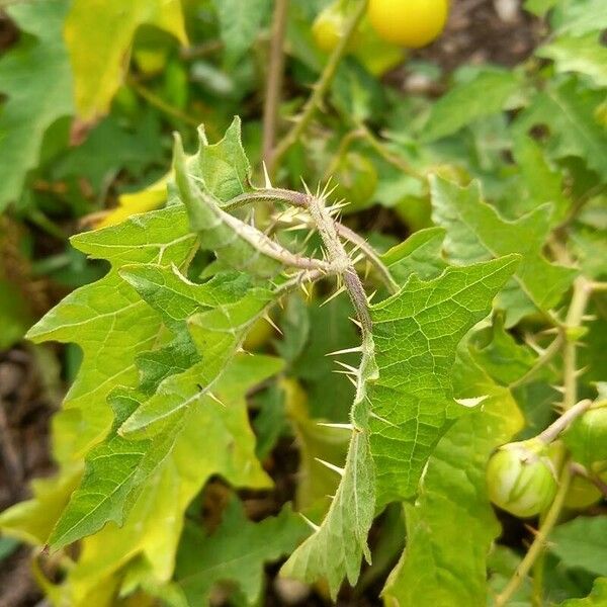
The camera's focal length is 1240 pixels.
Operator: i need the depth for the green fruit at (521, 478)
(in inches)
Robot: 12.9 inches
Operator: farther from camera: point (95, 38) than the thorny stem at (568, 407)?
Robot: yes
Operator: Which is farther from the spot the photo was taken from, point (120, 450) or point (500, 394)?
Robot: point (500, 394)
